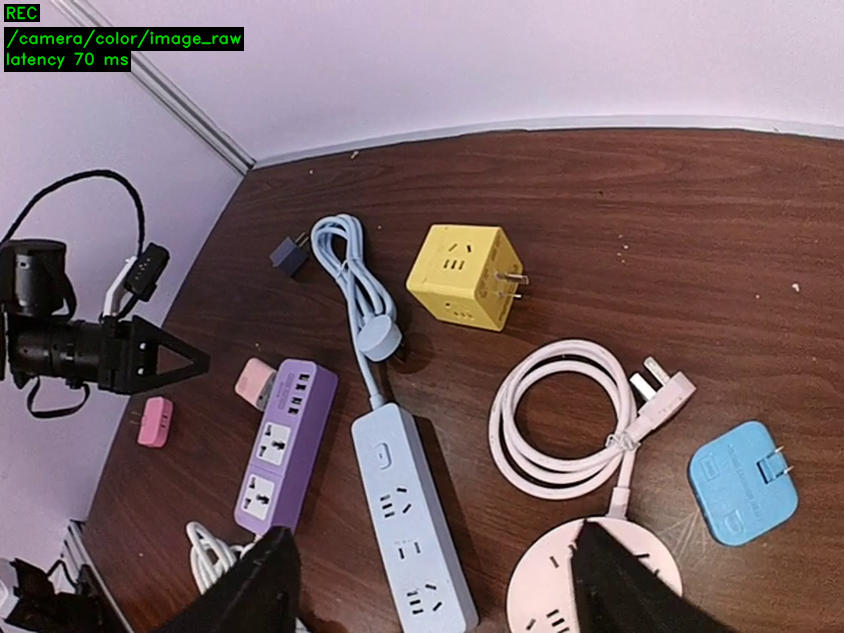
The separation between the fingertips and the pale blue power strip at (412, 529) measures 20.0 cm.
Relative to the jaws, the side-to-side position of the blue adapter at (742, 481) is 17.7 cm to the right.
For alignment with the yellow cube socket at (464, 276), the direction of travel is right.
